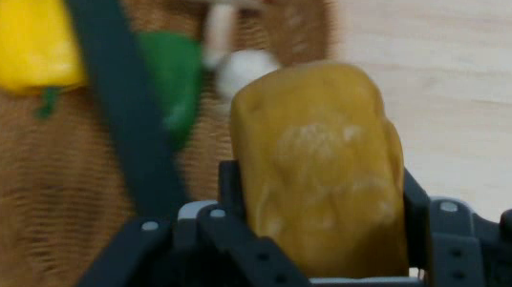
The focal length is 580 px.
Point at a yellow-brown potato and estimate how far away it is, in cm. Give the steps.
Location: (319, 167)
Edge pixels: (241, 173), (403, 166)
Size in the image = √((403 − 241)² + (173 − 166)²) = 162 px
Physical size ≈ 4.5 cm
Depth = focal length × physical size ÷ size in the image = 580 × 4.5 ÷ 162 = 16.1 cm
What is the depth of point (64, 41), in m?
0.39
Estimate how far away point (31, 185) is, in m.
0.42
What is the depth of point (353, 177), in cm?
15.3
